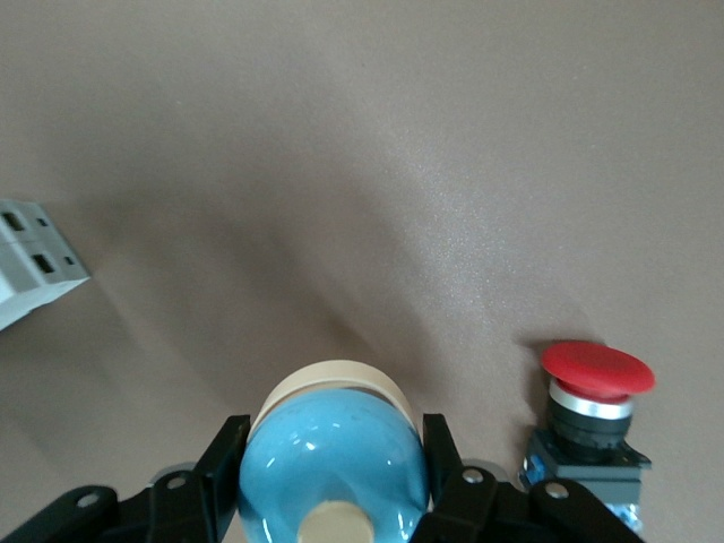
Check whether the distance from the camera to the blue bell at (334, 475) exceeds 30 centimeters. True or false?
false
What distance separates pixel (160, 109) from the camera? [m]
0.167 meters
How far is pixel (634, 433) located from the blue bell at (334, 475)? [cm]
14.6 centimeters
